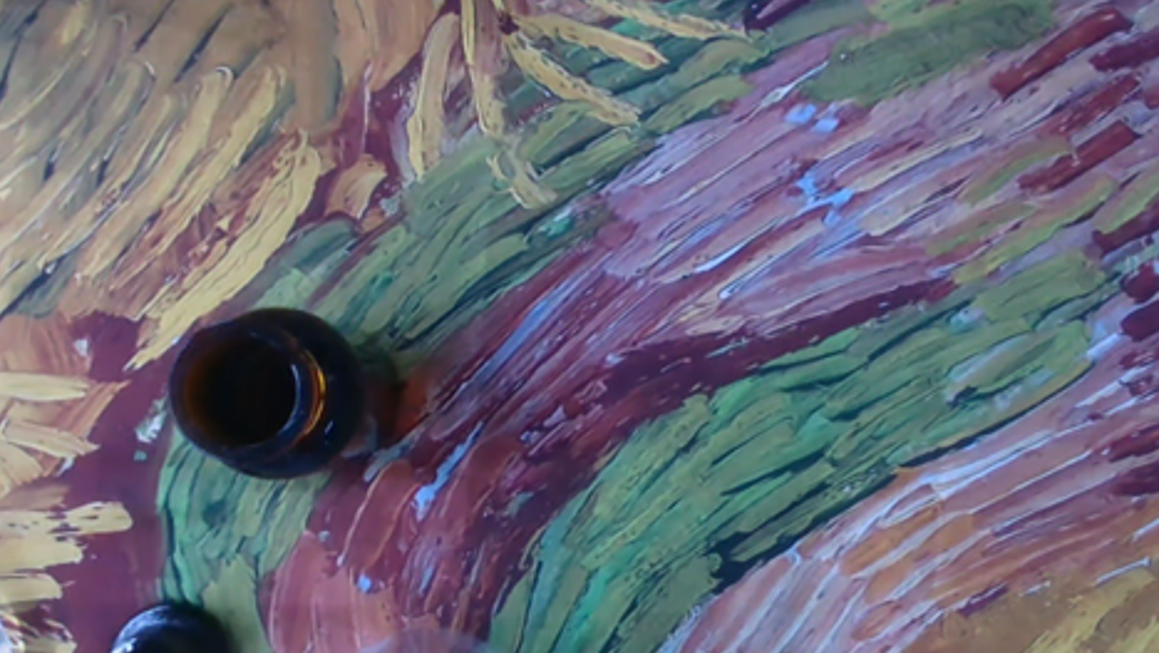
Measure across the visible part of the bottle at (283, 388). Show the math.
Physical span: about 5.3 cm
Edges: (243, 469), (318, 318)
Span in pixels = sqrt((318 - 243)^2 + (469 - 318)^2) = 169 px
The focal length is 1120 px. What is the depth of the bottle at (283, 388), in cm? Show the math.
Depth = focal length * physical span / span in pixels = 1120 * 5.3 / 169 = 35.1 cm
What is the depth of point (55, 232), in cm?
42.7
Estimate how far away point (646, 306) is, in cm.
42.8
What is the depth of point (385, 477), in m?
0.426
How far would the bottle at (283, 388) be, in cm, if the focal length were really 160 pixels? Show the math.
Depth = focal length * physical span / span in pixels = 160 * 5.3 / 169 = 5.0 cm
